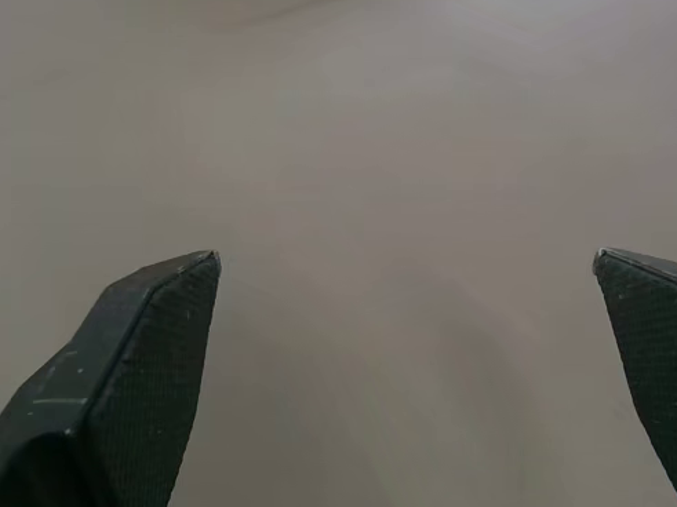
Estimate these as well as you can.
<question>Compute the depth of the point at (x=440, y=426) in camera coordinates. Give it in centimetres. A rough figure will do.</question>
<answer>About 13 cm.</answer>
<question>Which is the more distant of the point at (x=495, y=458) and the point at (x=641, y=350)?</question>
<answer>The point at (x=495, y=458).</answer>
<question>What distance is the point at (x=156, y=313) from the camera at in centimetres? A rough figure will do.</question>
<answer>About 7 cm.</answer>
